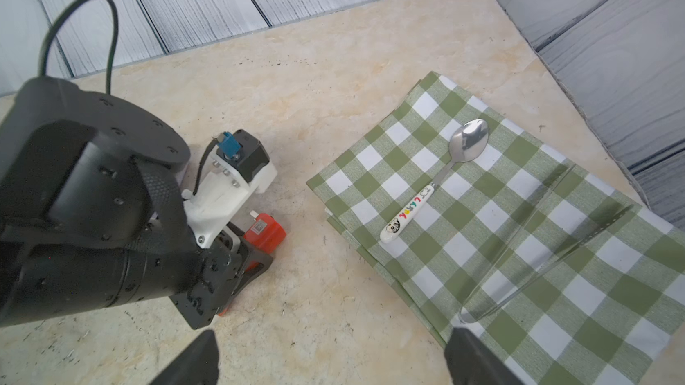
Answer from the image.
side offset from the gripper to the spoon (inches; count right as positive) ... 5.8
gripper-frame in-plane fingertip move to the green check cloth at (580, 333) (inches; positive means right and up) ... 8.0, -4.8
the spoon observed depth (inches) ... 12.1
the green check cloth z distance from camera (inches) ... 9.0
